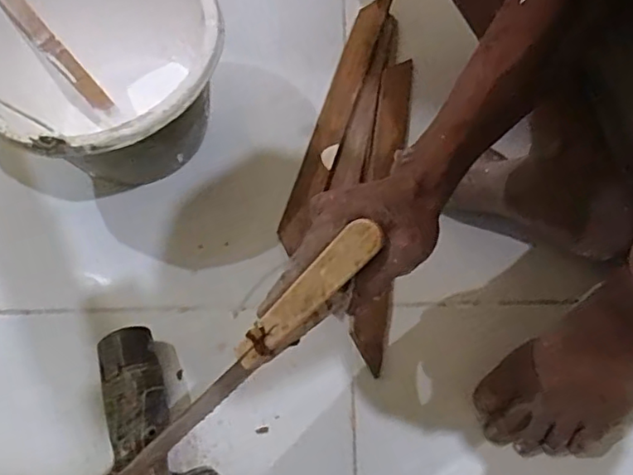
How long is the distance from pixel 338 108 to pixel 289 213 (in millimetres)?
131

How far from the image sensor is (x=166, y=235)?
0.611 meters

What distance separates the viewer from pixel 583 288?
0.563 m

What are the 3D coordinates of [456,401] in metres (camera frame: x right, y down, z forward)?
(0.123, 0.142, 0.535)

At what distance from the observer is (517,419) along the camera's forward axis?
0.514 meters

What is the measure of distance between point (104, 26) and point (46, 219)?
212 mm

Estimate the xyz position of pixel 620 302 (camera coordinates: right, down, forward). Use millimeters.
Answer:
(257, 53, 505)

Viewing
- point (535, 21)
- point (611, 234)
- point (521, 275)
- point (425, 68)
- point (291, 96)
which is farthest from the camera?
point (425, 68)

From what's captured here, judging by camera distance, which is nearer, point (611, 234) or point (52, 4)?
point (611, 234)

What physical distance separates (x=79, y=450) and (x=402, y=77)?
48.2 centimetres

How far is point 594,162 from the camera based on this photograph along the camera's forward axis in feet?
1.698

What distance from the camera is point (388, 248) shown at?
0.390m

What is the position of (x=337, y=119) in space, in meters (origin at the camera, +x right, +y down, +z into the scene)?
(0.023, -0.128, 0.631)

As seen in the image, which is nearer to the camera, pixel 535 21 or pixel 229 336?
pixel 535 21

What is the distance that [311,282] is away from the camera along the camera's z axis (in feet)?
1.267

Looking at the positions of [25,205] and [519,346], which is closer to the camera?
[519,346]

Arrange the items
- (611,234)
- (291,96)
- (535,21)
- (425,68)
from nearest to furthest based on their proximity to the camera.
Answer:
(535,21)
(611,234)
(291,96)
(425,68)

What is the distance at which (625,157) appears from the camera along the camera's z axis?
20.12 inches

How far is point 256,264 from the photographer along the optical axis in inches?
23.46

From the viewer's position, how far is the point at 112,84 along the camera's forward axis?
659mm

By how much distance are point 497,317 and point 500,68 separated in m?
0.243

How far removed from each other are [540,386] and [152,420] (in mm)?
327

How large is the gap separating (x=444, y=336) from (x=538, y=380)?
0.086 m
